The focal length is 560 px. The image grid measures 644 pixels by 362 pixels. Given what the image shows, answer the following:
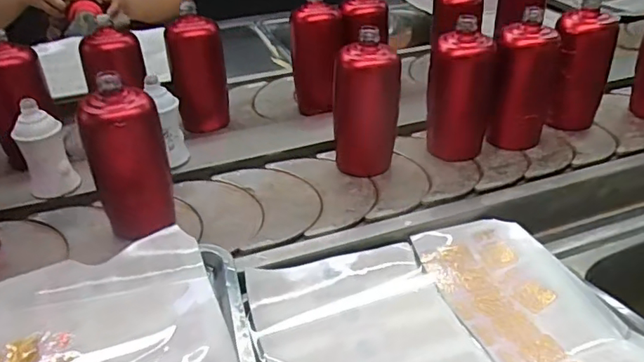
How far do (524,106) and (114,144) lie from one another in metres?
0.542

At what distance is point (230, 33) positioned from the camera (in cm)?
135.3

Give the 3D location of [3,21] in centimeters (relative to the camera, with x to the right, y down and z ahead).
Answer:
(-65.6, -32.9, 114.8)

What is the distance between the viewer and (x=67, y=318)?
50.1 centimetres

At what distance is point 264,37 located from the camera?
133.9cm

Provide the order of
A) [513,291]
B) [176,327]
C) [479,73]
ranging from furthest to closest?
[479,73]
[513,291]
[176,327]

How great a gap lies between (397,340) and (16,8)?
3.569 ft

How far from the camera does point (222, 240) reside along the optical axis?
24.87 inches

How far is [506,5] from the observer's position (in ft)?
3.442

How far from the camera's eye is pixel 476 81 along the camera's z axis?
74.0 centimetres

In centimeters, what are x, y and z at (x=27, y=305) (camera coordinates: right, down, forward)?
(-27.2, 11.5, 51.4)

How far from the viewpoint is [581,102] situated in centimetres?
82.9

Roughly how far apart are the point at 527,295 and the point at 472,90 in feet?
0.954

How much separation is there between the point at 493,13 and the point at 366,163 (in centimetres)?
50.1

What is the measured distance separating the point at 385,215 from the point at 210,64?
0.366m

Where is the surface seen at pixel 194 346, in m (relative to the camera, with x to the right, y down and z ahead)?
(-0.109, 0.141, 0.474)

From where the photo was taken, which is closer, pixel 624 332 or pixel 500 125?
pixel 624 332

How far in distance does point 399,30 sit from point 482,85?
76.4 centimetres

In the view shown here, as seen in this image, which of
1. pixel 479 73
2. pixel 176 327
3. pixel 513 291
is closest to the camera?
pixel 176 327

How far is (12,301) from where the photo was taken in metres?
0.520

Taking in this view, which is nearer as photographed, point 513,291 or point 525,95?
point 513,291

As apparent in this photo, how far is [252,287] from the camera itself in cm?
55.9

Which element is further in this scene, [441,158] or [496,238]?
[441,158]
